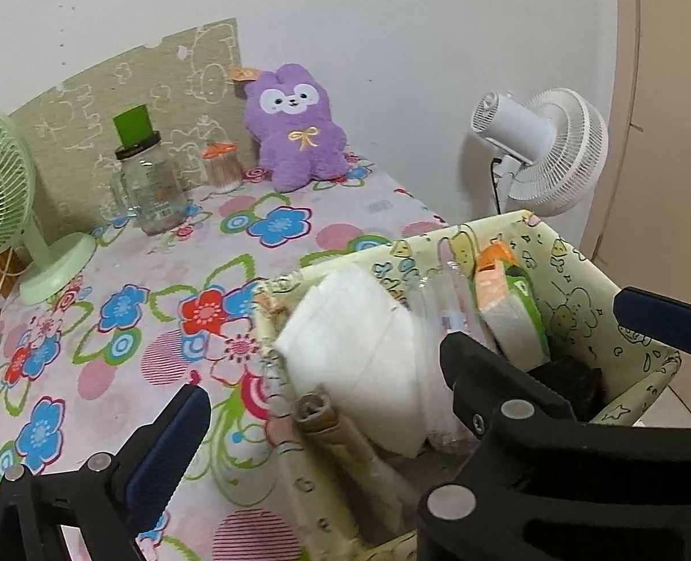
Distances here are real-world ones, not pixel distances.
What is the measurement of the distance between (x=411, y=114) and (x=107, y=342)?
2.183 feet

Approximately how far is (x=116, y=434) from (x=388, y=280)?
0.832 ft

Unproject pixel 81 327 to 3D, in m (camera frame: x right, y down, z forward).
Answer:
(-0.319, 0.055, 0.334)

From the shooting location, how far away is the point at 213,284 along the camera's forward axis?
14.23 inches

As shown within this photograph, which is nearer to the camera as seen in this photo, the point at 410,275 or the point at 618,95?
the point at 410,275

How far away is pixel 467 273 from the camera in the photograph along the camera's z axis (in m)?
0.230

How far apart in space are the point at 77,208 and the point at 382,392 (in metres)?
0.651

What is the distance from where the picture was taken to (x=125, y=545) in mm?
43

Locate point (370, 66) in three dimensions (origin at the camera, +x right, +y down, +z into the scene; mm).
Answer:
(45, -402, 573)

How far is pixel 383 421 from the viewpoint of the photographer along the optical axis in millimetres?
155

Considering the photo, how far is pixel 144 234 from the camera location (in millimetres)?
480

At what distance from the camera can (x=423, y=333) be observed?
0.583ft

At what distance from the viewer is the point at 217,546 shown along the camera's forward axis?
16.4 cm

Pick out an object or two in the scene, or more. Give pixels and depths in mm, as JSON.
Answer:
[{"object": "table", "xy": [121, 346], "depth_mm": 306}, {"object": "bin", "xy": [579, 310], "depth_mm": 186}, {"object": "tissue pack", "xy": [511, 310], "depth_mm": 163}, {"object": "brown paper roll", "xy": [328, 418], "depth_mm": 132}]

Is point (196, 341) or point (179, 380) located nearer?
point (179, 380)

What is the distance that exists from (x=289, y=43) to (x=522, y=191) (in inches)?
20.64

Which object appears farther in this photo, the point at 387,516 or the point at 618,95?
the point at 618,95

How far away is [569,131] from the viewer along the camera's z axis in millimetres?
524
